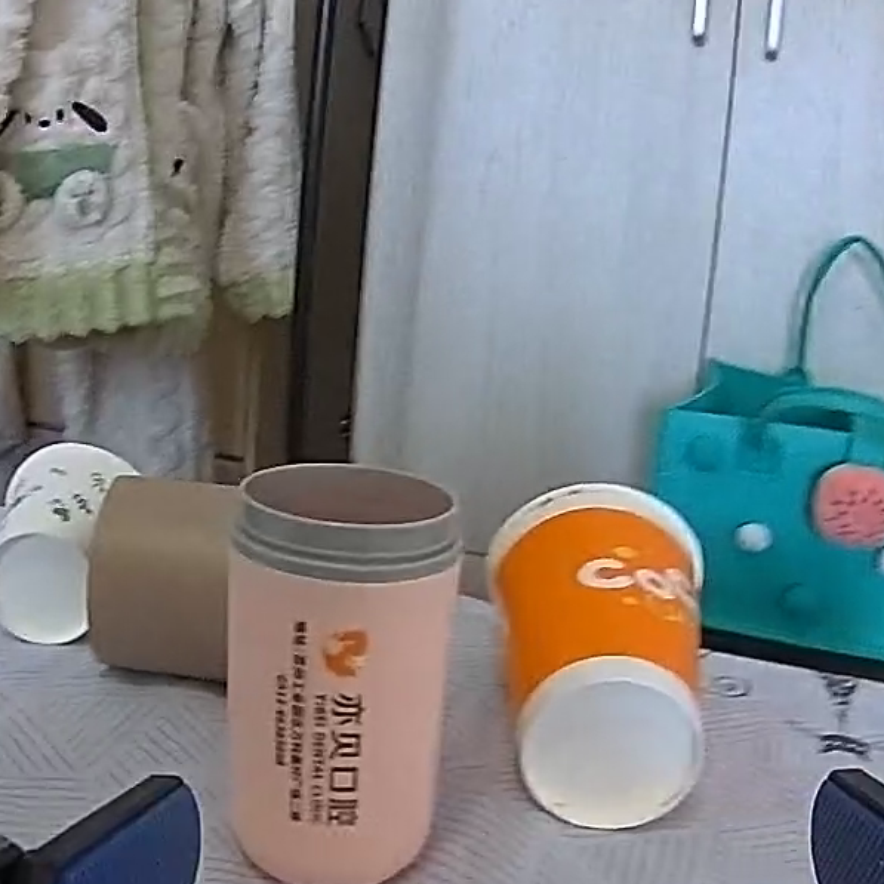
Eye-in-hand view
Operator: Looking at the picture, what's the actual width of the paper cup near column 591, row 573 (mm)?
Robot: 66 mm.
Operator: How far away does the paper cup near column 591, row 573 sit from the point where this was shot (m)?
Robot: 0.388 m.
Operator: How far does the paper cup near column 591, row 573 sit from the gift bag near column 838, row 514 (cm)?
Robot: 53.0 cm.
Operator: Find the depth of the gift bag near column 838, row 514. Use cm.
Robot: 85.9 cm.
